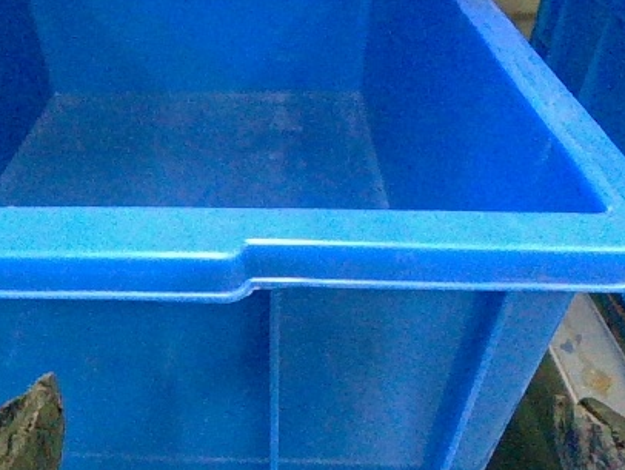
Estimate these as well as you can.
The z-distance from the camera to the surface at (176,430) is 22.6 centimeters.
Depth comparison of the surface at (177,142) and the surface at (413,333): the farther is the surface at (177,142).
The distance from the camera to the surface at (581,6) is 52.8 centimeters.
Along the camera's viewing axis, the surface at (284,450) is 23.7 centimeters out.
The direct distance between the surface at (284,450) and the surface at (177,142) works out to 37.0 centimeters.
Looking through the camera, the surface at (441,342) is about 19.4 centimeters away.
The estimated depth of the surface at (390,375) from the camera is 20.6 centimeters.
